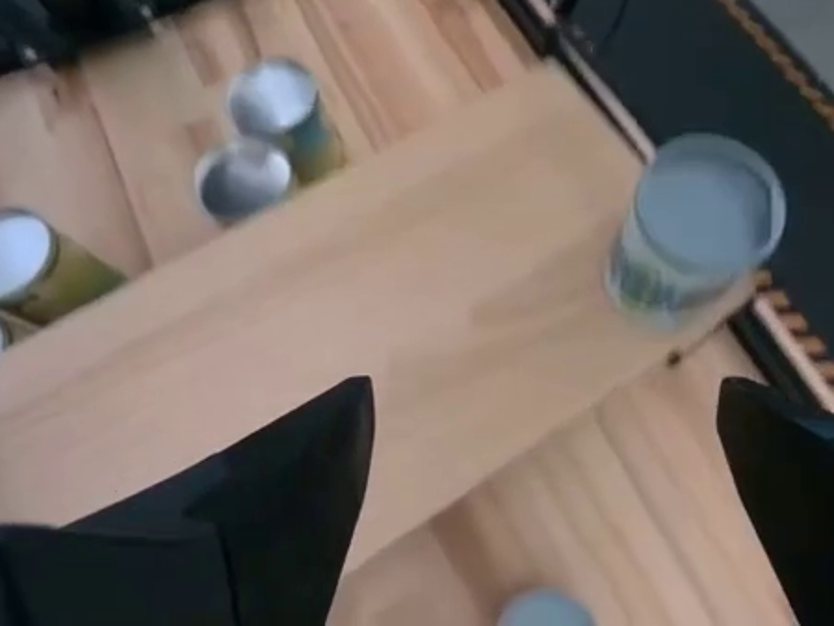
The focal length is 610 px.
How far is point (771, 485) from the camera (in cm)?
9.0
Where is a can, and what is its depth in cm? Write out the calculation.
Position in the image: (23, 270)
Opposite edges: (5, 308), (59, 233)
Span in pixels = √((59 - 5)² + (308 - 233)²) = 92 px
True span ≈ 5.8 cm
Distance = focal length × true span / span in pixels = 610 × 5.8 / 92 = 38.5 cm
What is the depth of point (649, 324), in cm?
32.1
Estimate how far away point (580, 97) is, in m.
0.39
